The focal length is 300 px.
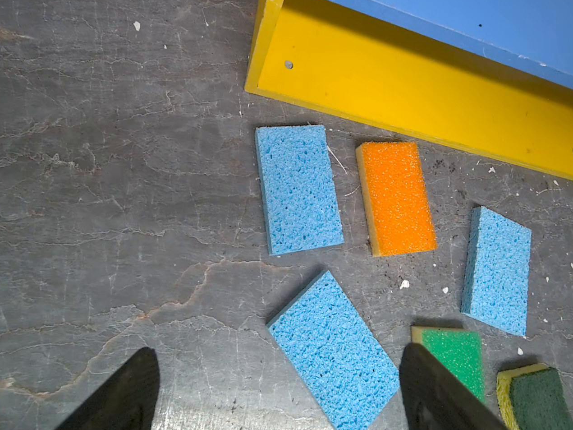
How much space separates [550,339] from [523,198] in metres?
0.16

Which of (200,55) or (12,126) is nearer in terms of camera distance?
(12,126)

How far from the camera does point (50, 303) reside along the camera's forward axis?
24.3 centimetres

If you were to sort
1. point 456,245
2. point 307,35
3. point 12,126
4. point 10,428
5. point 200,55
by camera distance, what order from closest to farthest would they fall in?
point 10,428, point 12,126, point 200,55, point 307,35, point 456,245

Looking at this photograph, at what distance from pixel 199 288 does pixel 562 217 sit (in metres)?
0.48

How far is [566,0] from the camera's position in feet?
0.86

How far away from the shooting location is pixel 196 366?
0.27 metres

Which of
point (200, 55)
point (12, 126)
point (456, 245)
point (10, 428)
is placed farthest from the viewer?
point (456, 245)

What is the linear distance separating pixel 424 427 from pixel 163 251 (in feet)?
0.78

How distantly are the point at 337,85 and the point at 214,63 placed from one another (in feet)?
0.45

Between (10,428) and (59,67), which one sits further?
(59,67)

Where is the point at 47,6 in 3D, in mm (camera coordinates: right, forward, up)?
(-233, 277, 190)

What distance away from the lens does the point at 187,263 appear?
0.906ft

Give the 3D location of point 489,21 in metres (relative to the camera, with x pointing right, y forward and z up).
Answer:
(0.158, 0.228, 0.141)

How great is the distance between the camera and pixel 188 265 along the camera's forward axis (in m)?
0.28

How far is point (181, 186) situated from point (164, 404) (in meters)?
0.17

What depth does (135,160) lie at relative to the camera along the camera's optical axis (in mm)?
278

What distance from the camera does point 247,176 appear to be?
0.999 ft

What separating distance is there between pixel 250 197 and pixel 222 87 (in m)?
0.12

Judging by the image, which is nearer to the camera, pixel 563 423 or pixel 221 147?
pixel 221 147

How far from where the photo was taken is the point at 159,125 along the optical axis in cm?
28.9

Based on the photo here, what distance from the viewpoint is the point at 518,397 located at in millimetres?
322

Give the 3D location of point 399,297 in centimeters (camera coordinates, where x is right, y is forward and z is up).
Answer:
(12.0, 32.8, -8.0)
